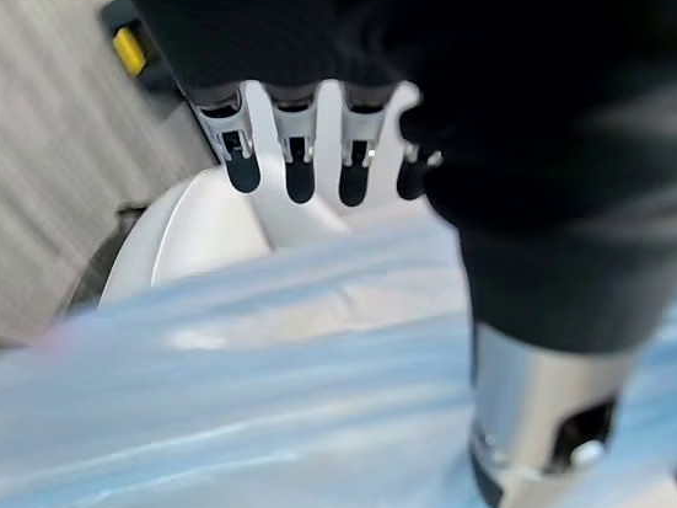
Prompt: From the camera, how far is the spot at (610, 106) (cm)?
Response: 3.8cm

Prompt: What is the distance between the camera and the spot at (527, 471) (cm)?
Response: 8.7cm

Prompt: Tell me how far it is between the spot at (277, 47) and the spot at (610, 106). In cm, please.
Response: 4.7cm

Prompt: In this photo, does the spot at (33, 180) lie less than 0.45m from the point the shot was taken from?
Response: Nope

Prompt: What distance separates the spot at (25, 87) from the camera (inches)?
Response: 33.3in

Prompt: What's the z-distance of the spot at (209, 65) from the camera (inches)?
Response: 2.7in

